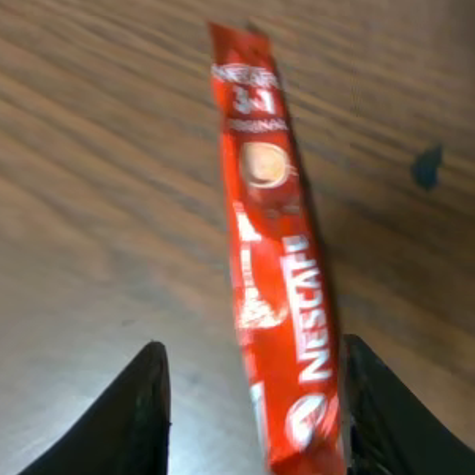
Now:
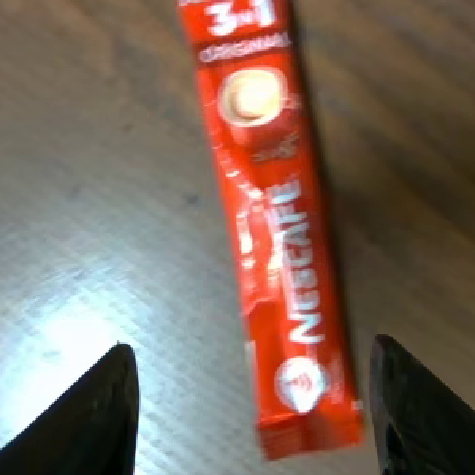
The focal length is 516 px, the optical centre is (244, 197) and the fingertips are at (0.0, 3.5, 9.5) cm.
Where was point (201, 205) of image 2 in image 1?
[203, 382]
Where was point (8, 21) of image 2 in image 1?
[13, 245]
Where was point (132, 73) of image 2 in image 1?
[125, 274]
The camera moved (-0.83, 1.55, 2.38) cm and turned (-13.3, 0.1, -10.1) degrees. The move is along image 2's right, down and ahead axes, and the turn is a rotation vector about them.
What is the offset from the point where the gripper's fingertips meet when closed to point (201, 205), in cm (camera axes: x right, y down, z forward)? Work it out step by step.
Match in image 1: (203, 382)
Lens distortion: small
With the camera's turn undone = (203, 382) rotated by (13.3, -0.1, 10.1) degrees = (184, 246)
Disparity in y = 246 - 205 = 41 px
Pixels from centre = 246 - 197 = 49 px
Depth = (focal length * move down - pixels from centre * move ahead) / disparity = (516 * 1.55 - 49 * 2.38) / 41 = (799.8 - 116.62) / 41 = 683.18 / 41 = 16.7 cm
Right of the camera = (x - centre x) * depth / focal length = (201 - 244) * 16.7 / 516 = -1.4 cm
Down from the camera = (y - centre y) * depth / focal length = (205 - 197) * 16.7 / 516 = 0.3 cm
From the fingertips = (right, down, depth) - fingertips = (-1.4, 0.3, 16.7) - (0.0, 3.5, 9.5) = (-1.4, -3.2, 7.2) cm
Between the fingers? no
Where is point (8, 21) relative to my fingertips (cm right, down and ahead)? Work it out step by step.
Match in image 1: (13, 245)
Lens distortion: small
With the camera's turn undone = (13, 245) rotated by (13.3, -0.1, 10.1) degrees = (14, 83)
Disparity in y = 83 - 21 = 62 px
Pixels from centre = 83 - 197 = -114 px
Depth = (focal length * move down - pixels from centre * move ahead) / disparity = (516 * 1.55 - (-114) * 2.38) / 62 = (799.8 - (-271.32)) / 62 = 1071.12 / 62 = 17.3 cm
Right of the camera = (x - centre x) * depth / focal length = (8 - 244) * 17.3 / 516 = -7.9 cm
Down from the camera = (y - centre y) * depth / focal length = (21 - 197) * 17.3 / 516 = -5.9 cm
From the fingertips = (right, down, depth) - fingertips = (-7.9, -5.9, 17.3) - (0.0, 3.5, 9.5) = (-7.9, -9.4, 7.8) cm
Between the fingers? no
